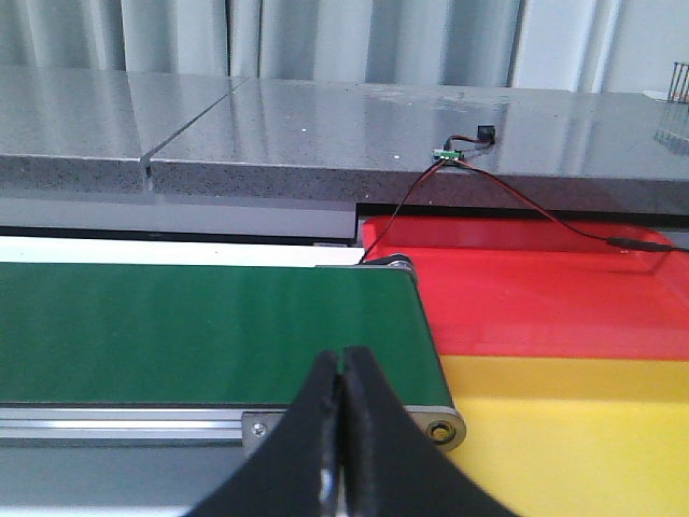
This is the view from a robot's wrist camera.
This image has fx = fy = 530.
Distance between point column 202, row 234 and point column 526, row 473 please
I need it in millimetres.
I'd say 422 mm.
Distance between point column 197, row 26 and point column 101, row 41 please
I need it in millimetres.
I'd say 212 mm.
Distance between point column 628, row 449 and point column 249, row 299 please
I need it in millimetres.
I'd say 262 mm.
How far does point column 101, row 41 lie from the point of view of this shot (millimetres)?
It's about 1140 mm away.
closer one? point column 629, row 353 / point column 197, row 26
The closer one is point column 629, row 353.
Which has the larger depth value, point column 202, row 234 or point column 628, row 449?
That's point column 202, row 234.
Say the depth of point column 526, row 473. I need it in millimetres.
Around 320 mm.
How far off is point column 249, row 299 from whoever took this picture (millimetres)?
The depth is 360 mm.
